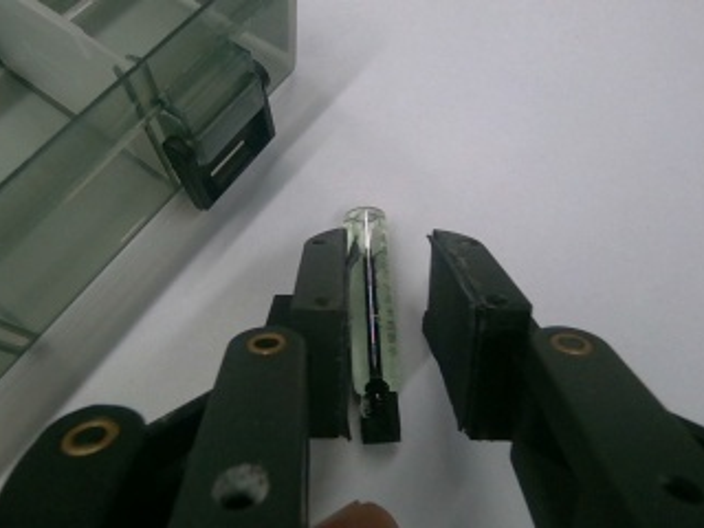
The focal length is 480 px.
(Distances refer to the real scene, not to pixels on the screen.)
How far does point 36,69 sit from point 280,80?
0.058 m

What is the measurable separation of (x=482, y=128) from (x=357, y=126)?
0.035 metres

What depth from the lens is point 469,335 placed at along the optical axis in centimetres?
7.5

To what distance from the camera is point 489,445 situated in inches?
4.15

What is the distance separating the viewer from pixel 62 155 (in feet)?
0.245

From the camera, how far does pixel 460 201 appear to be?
0.126 meters

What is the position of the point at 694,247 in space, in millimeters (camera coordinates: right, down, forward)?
(90, -4, 127)

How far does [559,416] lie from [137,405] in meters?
0.084

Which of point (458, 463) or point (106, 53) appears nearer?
point (106, 53)

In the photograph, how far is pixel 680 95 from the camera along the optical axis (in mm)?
144

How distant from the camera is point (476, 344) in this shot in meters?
0.074

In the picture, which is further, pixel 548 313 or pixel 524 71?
pixel 524 71

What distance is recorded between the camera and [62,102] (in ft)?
0.392

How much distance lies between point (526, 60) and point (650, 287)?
0.074 meters

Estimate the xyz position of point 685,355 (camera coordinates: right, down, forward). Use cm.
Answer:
(8.1, 2.2, 11.6)

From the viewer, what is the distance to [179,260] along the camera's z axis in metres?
0.113

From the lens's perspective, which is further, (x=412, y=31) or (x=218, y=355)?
(x=412, y=31)
